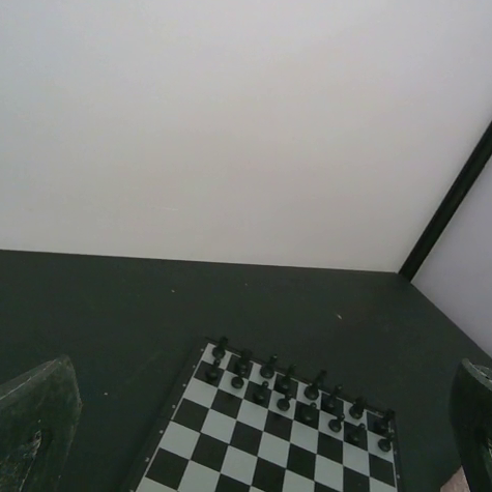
Query: What is the remaining forward travel for the fingers to reach the board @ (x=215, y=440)?
Result: 21.1 cm.
Query: Along the gripper's pointing direction, how far is the fingertip plane from the pawn @ (x=285, y=403)?
Result: 27.8 cm.
Query: Say whether the arm needs to shift left or right to align with the board.
Result: Left.
Query: Tell me whether the pawn @ (x=285, y=403) sits left of the fingers. Yes or no?
Result: No.
Query: How far should the fingers shift up or down, in the wrist frame, to be in line with the board?
Result: 28.3 cm down.
